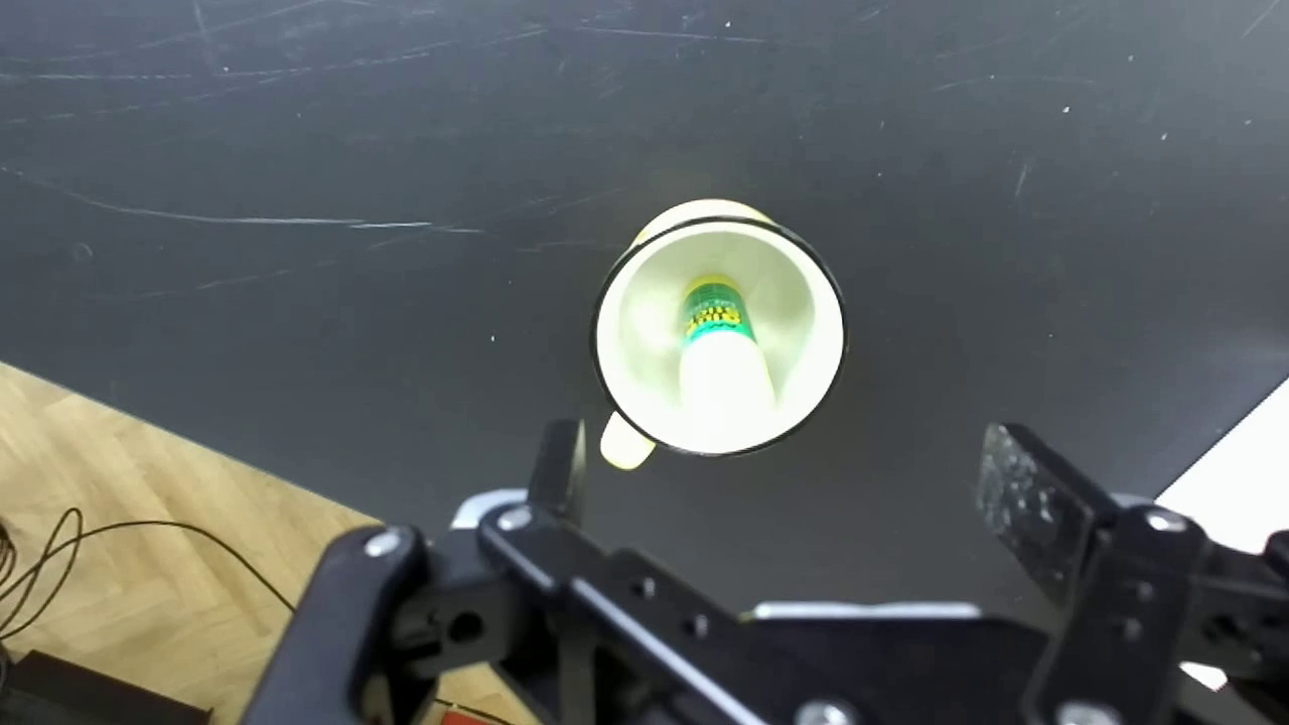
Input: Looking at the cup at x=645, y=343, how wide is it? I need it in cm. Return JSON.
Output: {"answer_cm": 9.4}
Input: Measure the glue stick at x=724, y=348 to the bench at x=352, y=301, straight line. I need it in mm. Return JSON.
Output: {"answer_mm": 204}
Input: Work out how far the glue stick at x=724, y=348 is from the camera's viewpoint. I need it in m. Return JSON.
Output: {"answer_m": 0.263}
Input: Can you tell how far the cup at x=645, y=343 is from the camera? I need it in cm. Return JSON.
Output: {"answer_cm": 29.7}
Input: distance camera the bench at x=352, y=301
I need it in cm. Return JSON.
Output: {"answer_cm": 36.7}
